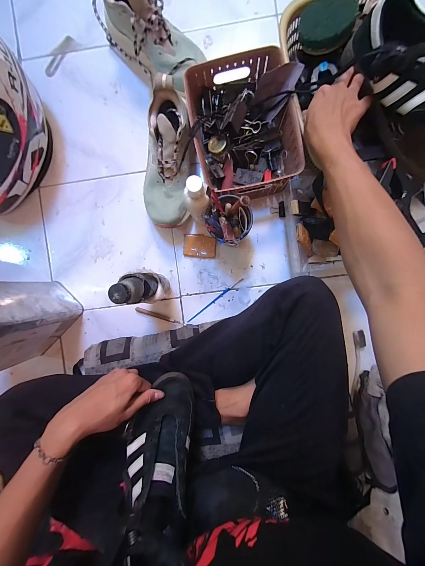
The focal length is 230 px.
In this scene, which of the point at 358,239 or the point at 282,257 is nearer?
the point at 358,239

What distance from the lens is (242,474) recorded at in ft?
1.23

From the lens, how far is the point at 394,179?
382 millimetres

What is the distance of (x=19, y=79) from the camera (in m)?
0.45

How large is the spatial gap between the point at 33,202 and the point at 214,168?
1.442 ft

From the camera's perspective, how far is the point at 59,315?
491 millimetres

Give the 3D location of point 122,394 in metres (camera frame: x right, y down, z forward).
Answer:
(-0.132, 0.169, 0.347)

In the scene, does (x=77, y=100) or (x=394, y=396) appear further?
(x=77, y=100)

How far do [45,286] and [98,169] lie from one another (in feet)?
0.96

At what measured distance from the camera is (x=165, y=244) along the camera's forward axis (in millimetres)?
547

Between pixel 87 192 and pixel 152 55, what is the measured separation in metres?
0.31

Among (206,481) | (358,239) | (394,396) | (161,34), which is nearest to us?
(394,396)

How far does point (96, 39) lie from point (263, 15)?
0.39 meters

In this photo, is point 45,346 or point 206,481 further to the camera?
point 45,346

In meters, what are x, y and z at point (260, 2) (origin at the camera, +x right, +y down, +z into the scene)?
(0.111, -0.629, 0.528)

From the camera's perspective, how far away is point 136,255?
0.55m

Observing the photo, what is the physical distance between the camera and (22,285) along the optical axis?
1.573 feet

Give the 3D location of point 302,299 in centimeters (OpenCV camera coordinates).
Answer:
(14.8, 2.8, 36.6)

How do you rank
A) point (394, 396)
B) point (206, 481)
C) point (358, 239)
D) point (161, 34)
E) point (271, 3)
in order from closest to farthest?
point (394, 396) < point (358, 239) < point (206, 481) < point (161, 34) < point (271, 3)

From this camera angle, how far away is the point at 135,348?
50.2 centimetres

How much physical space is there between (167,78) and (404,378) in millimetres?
557

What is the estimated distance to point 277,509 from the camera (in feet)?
1.09

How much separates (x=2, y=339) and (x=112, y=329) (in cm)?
19.6
